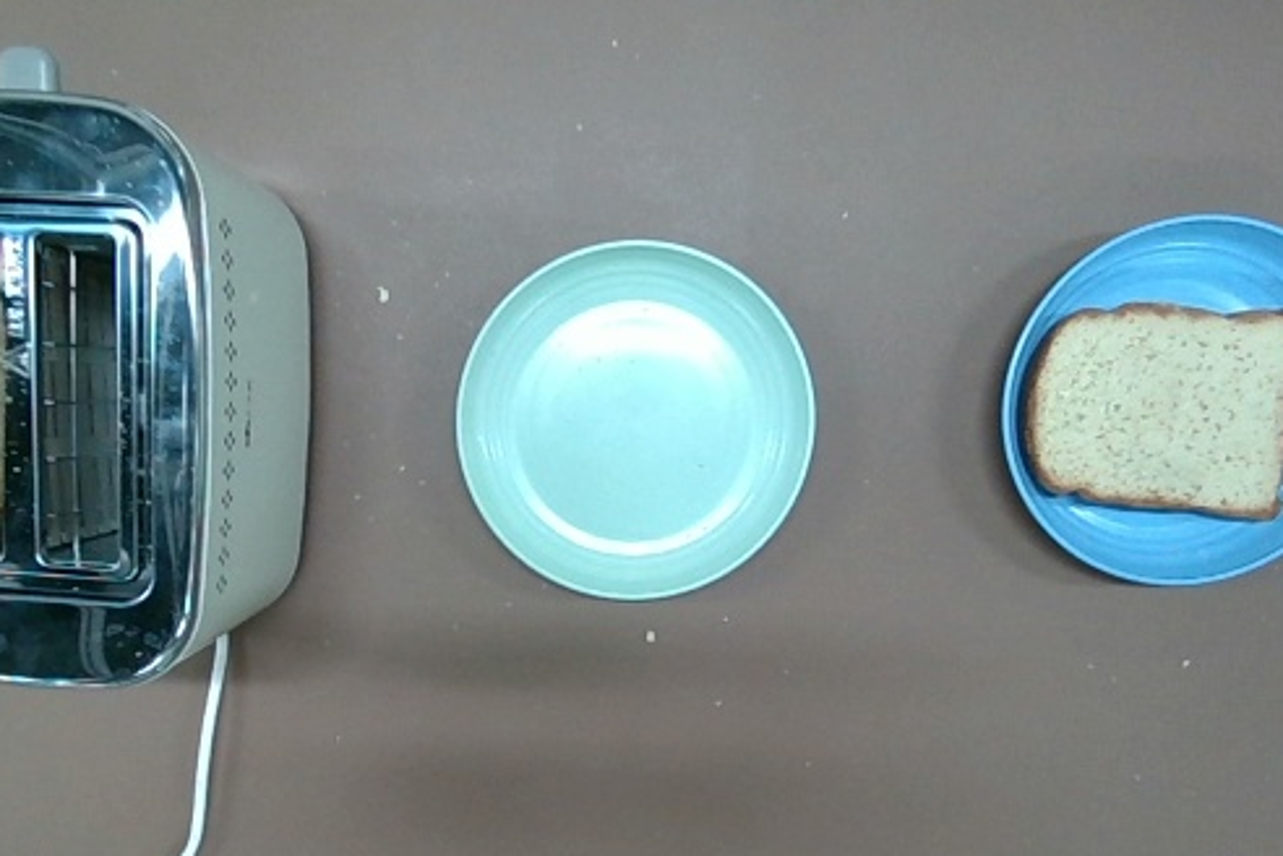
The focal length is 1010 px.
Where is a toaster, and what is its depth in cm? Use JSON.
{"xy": [144, 262], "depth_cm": 41.1}
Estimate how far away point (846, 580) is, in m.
0.591
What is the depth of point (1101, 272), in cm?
54.5
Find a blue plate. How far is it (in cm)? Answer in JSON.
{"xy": [1224, 262], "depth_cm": 54.3}
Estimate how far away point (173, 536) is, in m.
0.429
